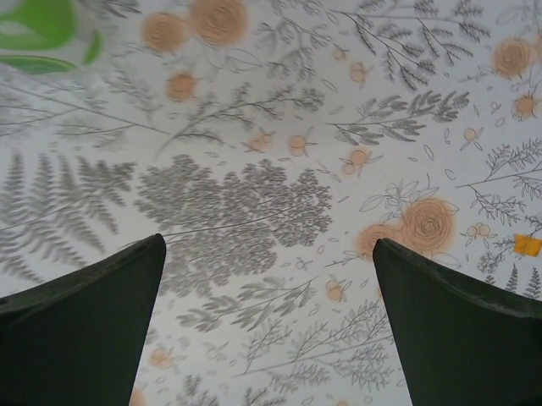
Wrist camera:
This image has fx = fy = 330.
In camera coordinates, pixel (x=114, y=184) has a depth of 241 mm.
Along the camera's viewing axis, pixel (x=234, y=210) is 249 mm out.
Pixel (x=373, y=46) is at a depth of 244 mm.
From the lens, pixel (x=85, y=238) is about 243 mm away.
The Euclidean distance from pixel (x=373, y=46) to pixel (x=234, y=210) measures 158 mm.
